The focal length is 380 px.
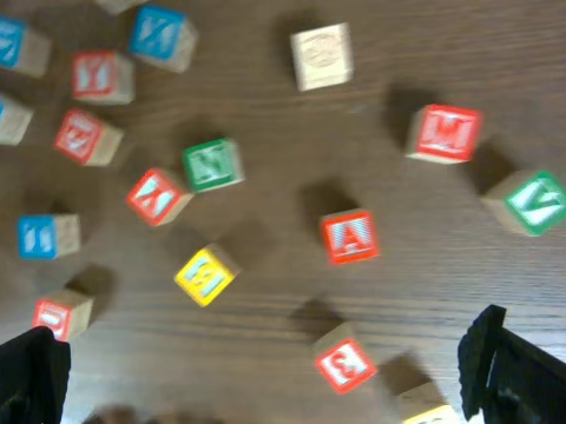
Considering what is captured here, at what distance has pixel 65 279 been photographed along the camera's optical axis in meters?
0.304

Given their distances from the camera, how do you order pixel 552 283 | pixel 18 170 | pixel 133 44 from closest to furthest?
pixel 133 44 < pixel 552 283 < pixel 18 170

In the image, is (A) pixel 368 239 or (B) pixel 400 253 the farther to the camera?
(B) pixel 400 253

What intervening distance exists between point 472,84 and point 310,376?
0.237 meters

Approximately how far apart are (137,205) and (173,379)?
0.149 metres

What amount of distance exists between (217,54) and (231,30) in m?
0.020

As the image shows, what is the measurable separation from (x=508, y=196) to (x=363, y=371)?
0.469 ft

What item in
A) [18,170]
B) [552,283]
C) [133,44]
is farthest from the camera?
[18,170]

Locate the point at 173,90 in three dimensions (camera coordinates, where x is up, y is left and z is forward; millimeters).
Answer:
(92, 83, 283)

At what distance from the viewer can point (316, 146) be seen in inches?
10.96

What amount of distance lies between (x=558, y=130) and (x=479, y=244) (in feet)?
0.290

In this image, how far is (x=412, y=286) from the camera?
0.282 meters

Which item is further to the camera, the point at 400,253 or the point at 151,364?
the point at 151,364

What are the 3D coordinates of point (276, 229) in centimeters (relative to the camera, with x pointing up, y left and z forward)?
(-1.3, 0.5, 28.6)

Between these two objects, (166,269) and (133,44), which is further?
(166,269)

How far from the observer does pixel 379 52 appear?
10.61 inches

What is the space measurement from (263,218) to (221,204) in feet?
0.111

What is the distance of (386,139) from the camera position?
0.900 feet

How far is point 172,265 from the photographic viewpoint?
29.5 centimetres

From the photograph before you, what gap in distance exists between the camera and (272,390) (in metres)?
0.298

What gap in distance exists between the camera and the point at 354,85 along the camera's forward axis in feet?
0.895

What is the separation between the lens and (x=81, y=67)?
25.6 centimetres

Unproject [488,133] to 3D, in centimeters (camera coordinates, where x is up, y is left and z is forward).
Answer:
(5.2, -13.7, 26.9)
